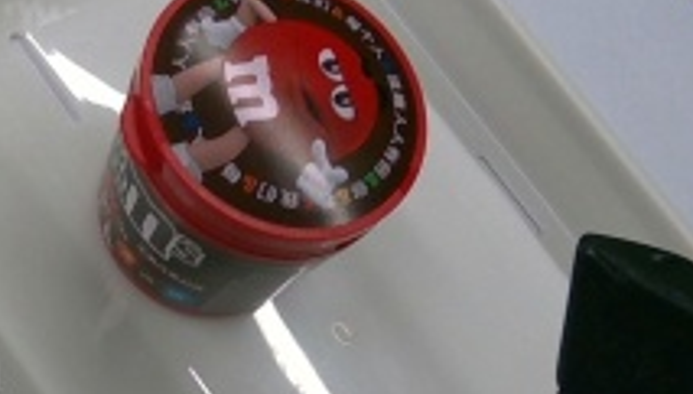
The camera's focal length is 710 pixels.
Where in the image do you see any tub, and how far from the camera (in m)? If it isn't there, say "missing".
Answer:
(255, 138), 0.141 meters
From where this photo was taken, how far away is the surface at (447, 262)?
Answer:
That's 0.246 meters.
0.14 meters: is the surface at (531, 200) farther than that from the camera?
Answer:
yes
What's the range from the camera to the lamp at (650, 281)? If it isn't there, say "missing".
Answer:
missing
